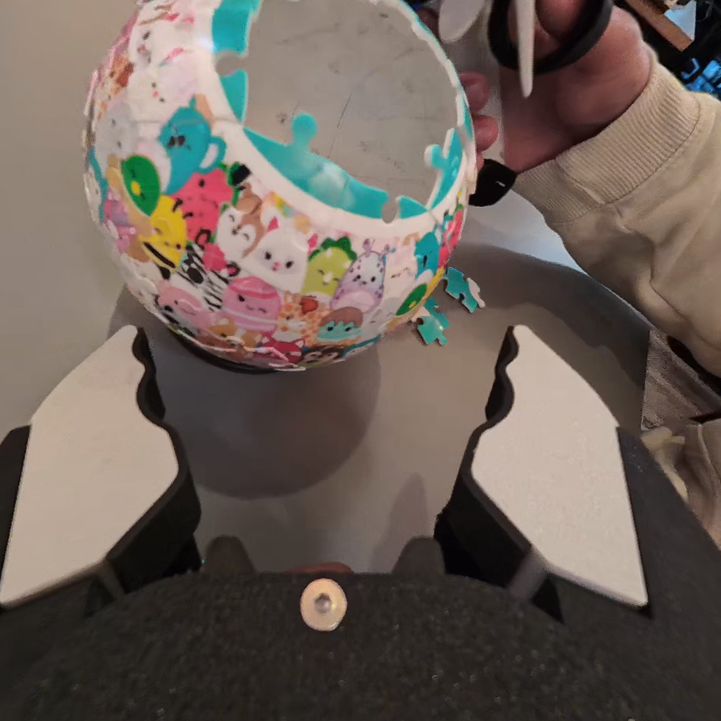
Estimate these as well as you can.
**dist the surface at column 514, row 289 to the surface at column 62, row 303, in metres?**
~0.293 metres

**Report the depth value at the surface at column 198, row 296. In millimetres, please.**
~89 millimetres

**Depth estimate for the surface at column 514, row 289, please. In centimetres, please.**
~30.4 centimetres

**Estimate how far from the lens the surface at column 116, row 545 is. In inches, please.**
~2.3 inches

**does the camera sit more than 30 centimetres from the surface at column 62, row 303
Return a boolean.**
false

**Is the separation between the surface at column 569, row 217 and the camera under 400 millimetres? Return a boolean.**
true

